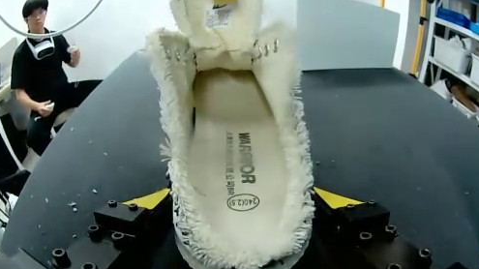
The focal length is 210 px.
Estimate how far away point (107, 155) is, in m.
0.164
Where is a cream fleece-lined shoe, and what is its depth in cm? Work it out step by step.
Position in the image: (226, 210)
Edge pixels: (166, 146), (305, 125)
Size in the image = √((305 - 166)² + (146 - 125)²) = 141 px
True size ≈ 7.3 cm
Distance = focal length · true size / size in the image = 210 · 7.3 / 141 = 10.9 cm
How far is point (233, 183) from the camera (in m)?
0.117
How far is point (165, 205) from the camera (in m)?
0.093
